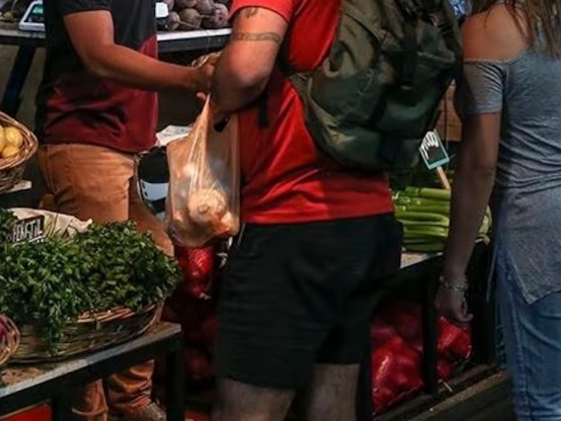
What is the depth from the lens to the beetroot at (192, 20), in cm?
521.1
